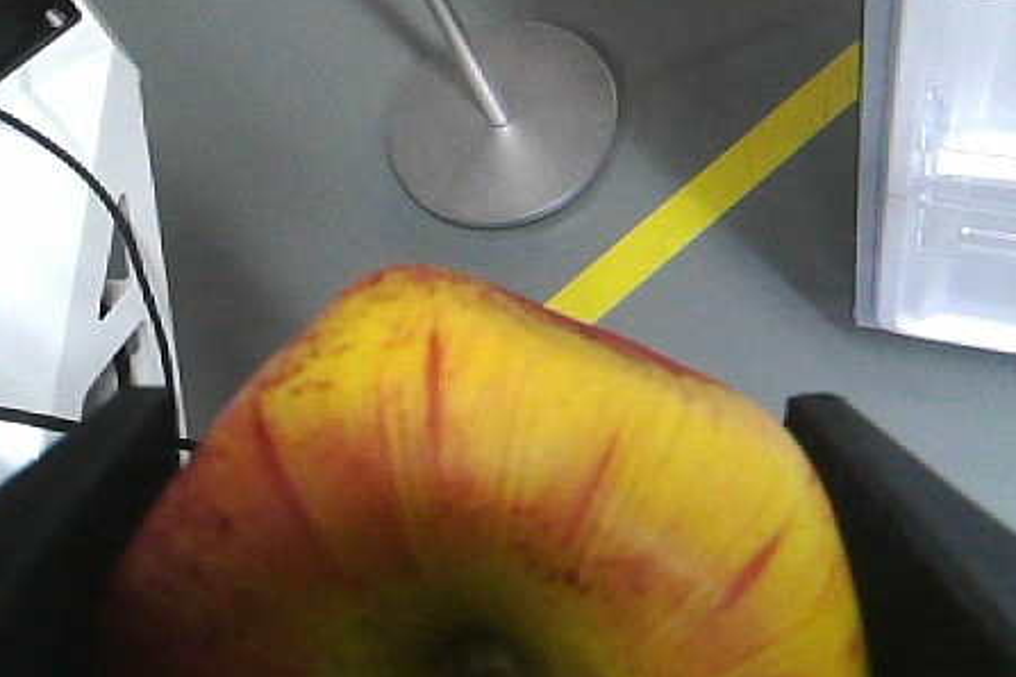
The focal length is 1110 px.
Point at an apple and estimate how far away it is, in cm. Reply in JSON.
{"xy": [476, 535], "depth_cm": 8.9}
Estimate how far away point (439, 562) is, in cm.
8.9
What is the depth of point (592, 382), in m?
0.095
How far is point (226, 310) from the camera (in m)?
1.260
